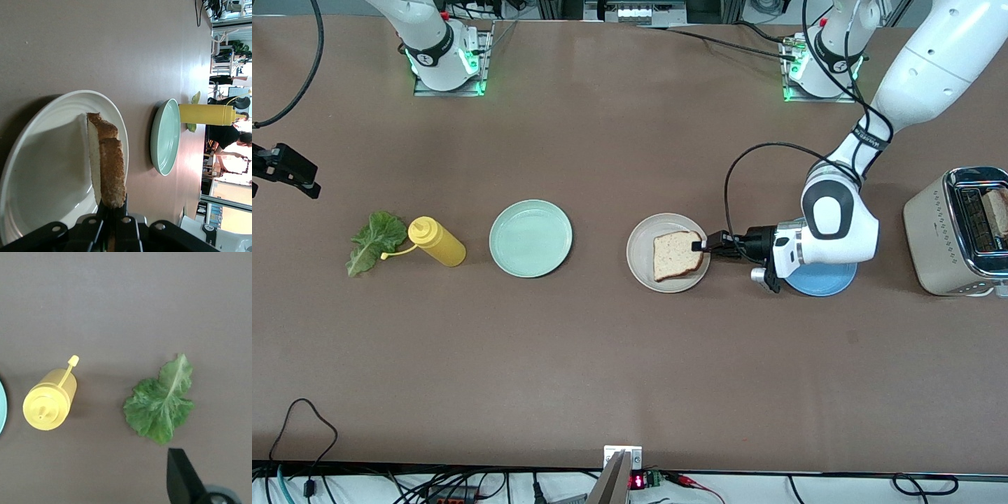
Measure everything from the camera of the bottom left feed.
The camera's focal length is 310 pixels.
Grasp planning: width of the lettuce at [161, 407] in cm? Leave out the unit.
10.5
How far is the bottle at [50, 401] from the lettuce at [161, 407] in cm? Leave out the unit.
24.2
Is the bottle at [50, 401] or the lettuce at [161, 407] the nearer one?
bottle
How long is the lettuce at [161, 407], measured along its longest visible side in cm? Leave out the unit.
16.1
